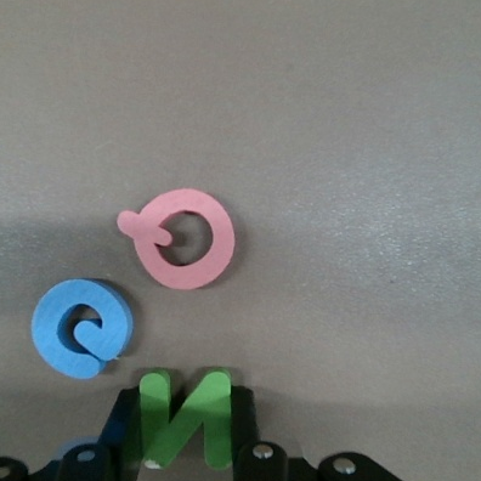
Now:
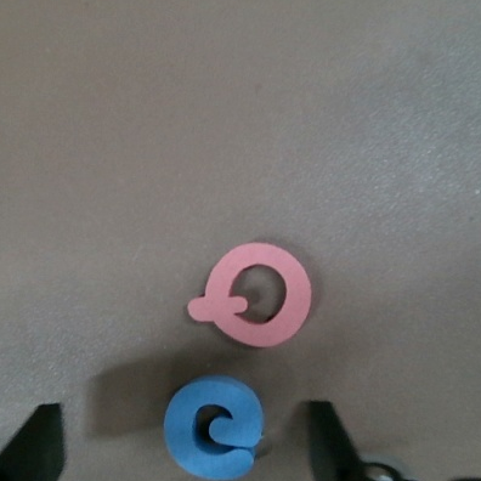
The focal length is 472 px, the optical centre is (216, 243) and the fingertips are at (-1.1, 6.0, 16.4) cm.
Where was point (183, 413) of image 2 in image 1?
[62, 301]
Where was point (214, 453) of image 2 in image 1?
[68, 348]
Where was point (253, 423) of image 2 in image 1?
[116, 341]
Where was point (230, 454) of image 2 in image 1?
[81, 356]
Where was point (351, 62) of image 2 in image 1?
[378, 96]
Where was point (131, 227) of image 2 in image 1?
[111, 119]
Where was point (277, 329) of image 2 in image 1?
[182, 277]
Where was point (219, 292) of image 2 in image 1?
[153, 217]
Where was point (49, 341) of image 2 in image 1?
out of view
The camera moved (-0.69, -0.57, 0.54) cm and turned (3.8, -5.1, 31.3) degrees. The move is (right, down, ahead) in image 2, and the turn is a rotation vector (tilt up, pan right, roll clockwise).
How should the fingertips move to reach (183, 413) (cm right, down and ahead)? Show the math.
Match in image 1: (62, 301)
Lens distortion: small
Corrected for the turn = (62, 301) rotated by (-3.8, 5.1, -31.3) degrees = (163, 390)
Shift in y = 390 - 413 = -23 px
Pixels from centre = 390 - 243 = 147 px
Depth = (focal length * move down - pixels from centre * move ahead) / shift = (472 * (-0.57) - 147 * 0.54) / (-23) = (-269.04 - 79.38) / (-23) = -348.42 / (-23) = 15.1 cm
Right of the camera = (x - centre x) * depth / focal length = (183 - 216) * 15.1 / 472 = -1.1 cm
Down from the camera = (y - centre y) * depth / focal length = (413 - 243) * 15.1 / 472 = 5.4 cm
Offset = (right, down, depth) - fingertips = (-1.1, 5.4, 15.1) - (-1.1, 6.0, 16.4) = (0.0, -0.6, -1.3) cm
Would closing now pinch that exact spot? yes
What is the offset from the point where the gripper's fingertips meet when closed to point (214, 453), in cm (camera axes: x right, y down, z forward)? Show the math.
Match in image 1: (68, 348)
Lens distortion: small
Corrected for the turn = (68, 348) rotated by (-3.8, 5.1, -31.3) degrees = (192, 429)
Shift in y = 429 - 453 = -24 px
Pixels from centre = 429 - 243 = 186 px
Depth = (focal length * move down - pixels from centre * move ahead) / shift = (472 * (-0.57) - 186 * 0.54) / (-24) = (-269.04 - 100.44) / (-24) = -369.48 / (-24) = 15.4 cm
Right of the camera = (x - centre x) * depth / focal length = (214 - 216) * 15.4 / 472 = -0.1 cm
Down from the camera = (y - centre y) * depth / focal length = (453 - 243) * 15.4 / 472 = 6.9 cm
Offset = (right, down, depth) - fingertips = (-0.1, 6.9, 15.4) - (-1.1, 6.0, 16.4) = (1.0, 0.9, -1.0) cm
Would closing now pinch that exact spot? yes
